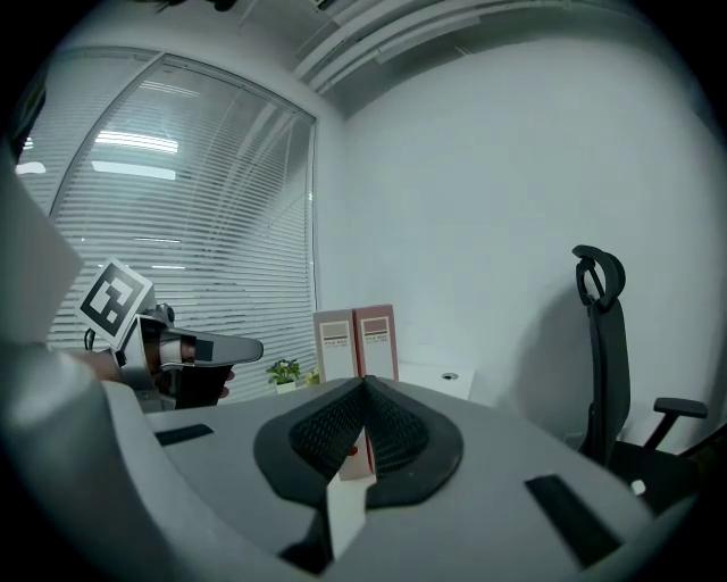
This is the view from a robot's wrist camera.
### What's the distance between the surface at [382, 266] and the surface at [317, 167] in millimetres?
707

### What's the distance between the surface at [300, 164] and the surface at [364, 416] in millimetres?
1151

### What's the distance between the surface at [241, 277] and the surface at [327, 366] in millimetres?
556

